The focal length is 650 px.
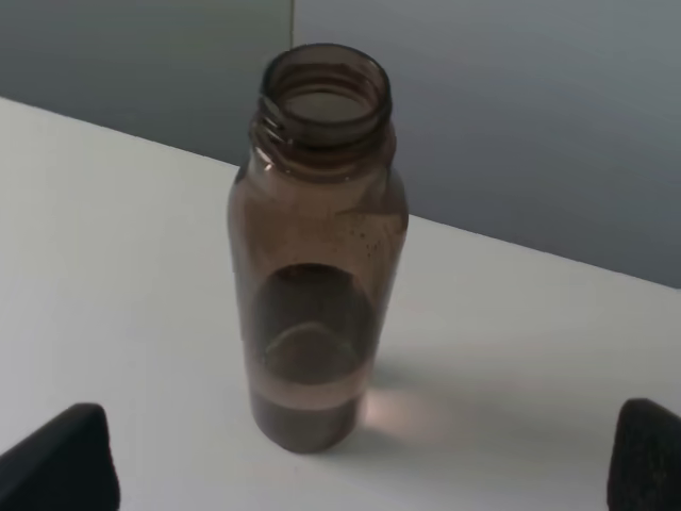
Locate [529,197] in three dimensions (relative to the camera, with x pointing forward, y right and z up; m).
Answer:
(0.569, 0.163, 0.052)

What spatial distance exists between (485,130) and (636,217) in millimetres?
148

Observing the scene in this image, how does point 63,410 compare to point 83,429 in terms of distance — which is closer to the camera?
point 83,429

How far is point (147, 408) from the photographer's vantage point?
0.370 m

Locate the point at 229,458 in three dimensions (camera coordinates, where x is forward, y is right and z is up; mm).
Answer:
(357, -62, -110)

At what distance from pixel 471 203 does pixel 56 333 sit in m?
0.367

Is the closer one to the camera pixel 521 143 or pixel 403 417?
pixel 403 417

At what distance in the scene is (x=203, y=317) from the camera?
1.354 feet

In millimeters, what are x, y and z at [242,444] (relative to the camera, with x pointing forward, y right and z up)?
(363, -56, -105)

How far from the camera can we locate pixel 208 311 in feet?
1.365

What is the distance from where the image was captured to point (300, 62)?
219 millimetres

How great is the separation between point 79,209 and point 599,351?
36.8 centimetres

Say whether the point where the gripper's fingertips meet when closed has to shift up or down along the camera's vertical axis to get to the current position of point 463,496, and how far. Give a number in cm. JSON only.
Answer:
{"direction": "down", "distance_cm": 10.1}

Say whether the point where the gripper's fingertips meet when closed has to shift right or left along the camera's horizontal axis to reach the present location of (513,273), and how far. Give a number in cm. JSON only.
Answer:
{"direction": "right", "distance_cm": 12.0}

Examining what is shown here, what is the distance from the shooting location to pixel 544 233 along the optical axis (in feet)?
1.950

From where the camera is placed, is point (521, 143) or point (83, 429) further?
point (521, 143)

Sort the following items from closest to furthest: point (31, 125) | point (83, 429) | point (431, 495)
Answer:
point (83, 429) → point (431, 495) → point (31, 125)

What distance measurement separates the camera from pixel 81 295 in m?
0.415

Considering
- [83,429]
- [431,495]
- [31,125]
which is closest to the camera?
[83,429]

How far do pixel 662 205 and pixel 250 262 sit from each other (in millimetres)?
412

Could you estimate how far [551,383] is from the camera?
408mm

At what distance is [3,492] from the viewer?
92 millimetres

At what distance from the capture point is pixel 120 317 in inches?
16.01

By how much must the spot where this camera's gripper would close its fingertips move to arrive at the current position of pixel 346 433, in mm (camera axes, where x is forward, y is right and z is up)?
(244, -1, -69)

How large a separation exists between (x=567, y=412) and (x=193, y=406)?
0.224m

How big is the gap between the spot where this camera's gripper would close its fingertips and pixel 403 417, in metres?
0.272

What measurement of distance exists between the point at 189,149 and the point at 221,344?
324mm
